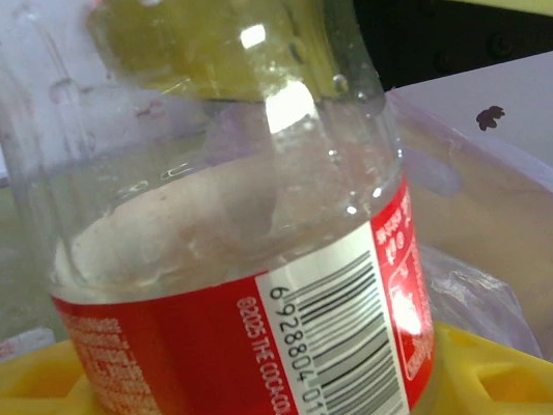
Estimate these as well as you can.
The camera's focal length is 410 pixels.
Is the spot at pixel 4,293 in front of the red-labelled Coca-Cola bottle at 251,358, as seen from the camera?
No
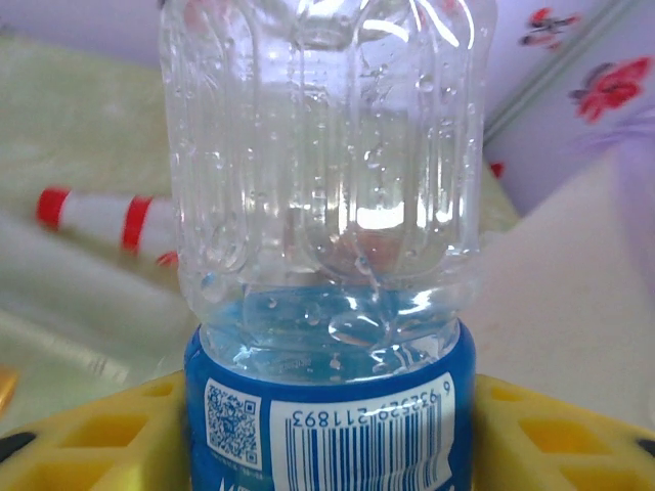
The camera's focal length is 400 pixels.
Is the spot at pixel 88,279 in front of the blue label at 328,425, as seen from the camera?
No
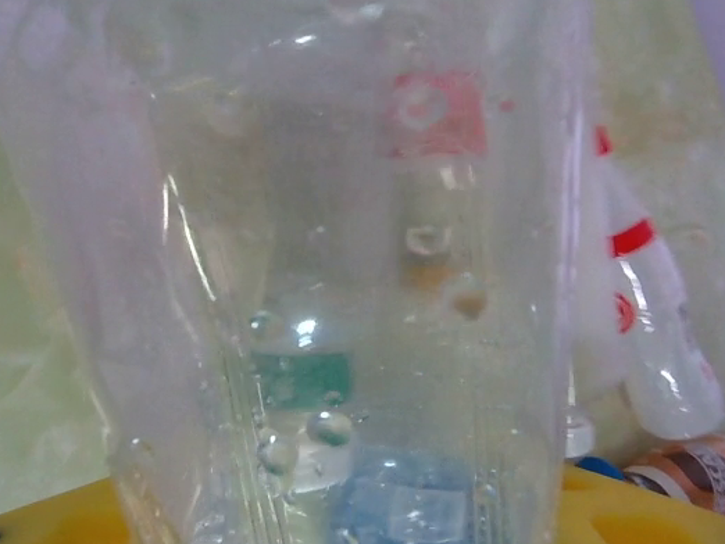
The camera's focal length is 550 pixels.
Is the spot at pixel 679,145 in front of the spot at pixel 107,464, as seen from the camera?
No
